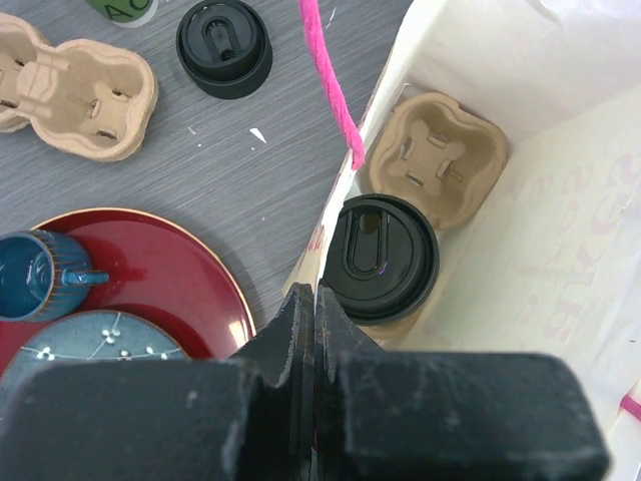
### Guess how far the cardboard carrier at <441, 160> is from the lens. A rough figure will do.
34 centimetres

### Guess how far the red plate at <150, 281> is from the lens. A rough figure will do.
40 centimetres

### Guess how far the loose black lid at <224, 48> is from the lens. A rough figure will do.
37 centimetres

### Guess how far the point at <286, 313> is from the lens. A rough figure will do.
11 centimetres

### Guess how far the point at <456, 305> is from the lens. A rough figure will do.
26 centimetres

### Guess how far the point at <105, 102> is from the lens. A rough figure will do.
39 centimetres

